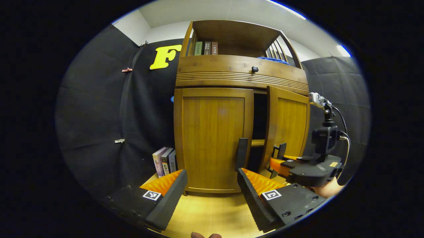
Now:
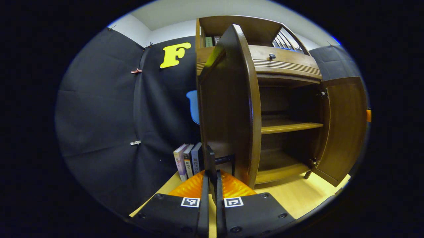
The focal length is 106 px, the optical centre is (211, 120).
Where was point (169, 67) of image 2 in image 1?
[157, 69]
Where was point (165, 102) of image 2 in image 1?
[150, 104]
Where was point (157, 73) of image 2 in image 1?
[146, 74]
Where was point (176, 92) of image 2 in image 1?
[161, 95]
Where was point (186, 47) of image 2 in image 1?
[178, 49]
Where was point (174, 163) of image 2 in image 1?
[153, 165]
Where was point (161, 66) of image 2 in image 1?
[150, 67]
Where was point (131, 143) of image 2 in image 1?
[115, 141]
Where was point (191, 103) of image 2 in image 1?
[174, 108]
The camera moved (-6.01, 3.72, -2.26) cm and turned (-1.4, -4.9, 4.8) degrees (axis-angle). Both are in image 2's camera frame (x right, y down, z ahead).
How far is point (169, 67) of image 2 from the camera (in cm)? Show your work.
Same point in image 1: (157, 69)
Lens distortion: too large to triangulate
Depth: about 79.5 cm
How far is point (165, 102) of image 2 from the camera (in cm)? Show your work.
Same point in image 1: (150, 104)
Lens distortion: too large to triangulate
Depth: about 82.7 cm
